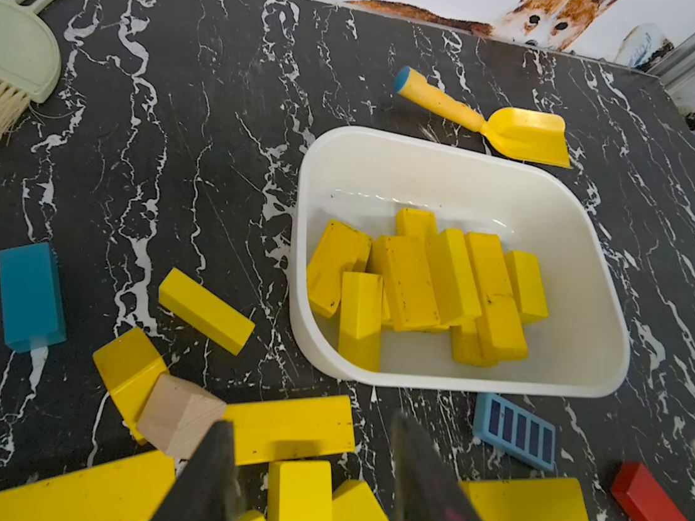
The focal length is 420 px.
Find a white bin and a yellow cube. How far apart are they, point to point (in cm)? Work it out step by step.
White bin: at (412, 168), depth: about 33.0 cm
Yellow cube: at (298, 495), depth: about 22.3 cm
Difference in the image plane: about 18.9 cm
Depth difference = 33.0 - 22.3 = 10.7 cm
Total distance = sqrt(difference in the image plane^2 + depth difference^2) = sqrt(18.9^2 + 10.7^2) = 21.7 cm
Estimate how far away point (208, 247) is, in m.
0.299
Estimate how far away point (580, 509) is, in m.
0.282
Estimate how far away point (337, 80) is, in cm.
41.1
